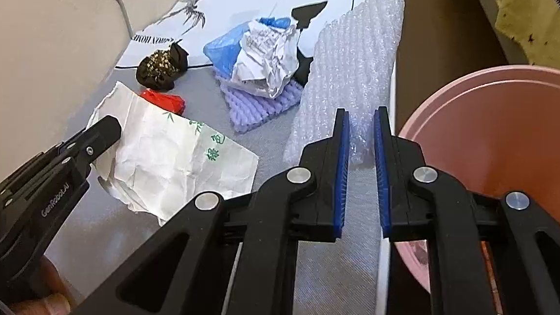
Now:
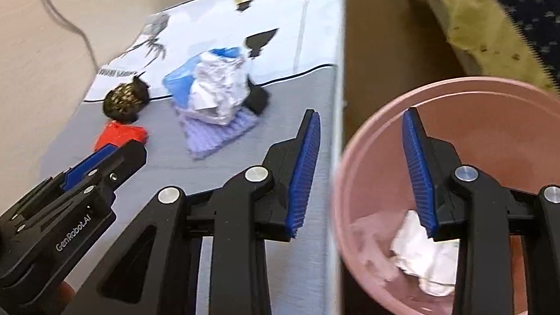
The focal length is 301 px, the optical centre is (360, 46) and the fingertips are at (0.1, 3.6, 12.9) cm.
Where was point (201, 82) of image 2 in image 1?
[248, 52]
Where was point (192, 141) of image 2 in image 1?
[235, 113]
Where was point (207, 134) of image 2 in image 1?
[253, 107]
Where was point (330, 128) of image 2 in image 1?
[386, 108]
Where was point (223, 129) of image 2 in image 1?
[270, 103]
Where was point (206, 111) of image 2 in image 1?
[252, 82]
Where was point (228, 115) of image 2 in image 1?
[277, 88]
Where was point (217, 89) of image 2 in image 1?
[267, 61]
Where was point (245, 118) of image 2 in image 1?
[294, 92]
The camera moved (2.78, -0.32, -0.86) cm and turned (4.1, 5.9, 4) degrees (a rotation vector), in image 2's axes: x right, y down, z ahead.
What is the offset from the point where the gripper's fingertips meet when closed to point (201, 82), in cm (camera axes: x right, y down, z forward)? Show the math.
Same point in image 1: (248, 52)
Lens distortion: too large to triangulate
Estimated depth: about 29.7 cm
Right of the camera: about -17.5 cm
Down from the camera: about 4.0 cm
Offset = (right, down, depth) - fingertips = (-17.5, 4.0, 29.7) - (0.1, 3.6, 12.9) = (-17.6, 0.4, 16.8) cm
Would closing now pinch that exact spot? no
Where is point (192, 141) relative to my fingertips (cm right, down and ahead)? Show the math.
Same point in image 1: (235, 113)
Lens distortion: too large to triangulate
Estimated depth: about 26.8 cm
Right of the camera: about -17.6 cm
Down from the camera: about 9.9 cm
Offset = (right, down, depth) - fingertips = (-17.6, 9.9, 26.8) - (0.1, 3.6, 12.9) = (-17.7, 6.3, 13.9) cm
Would closing now pinch that exact spot? no
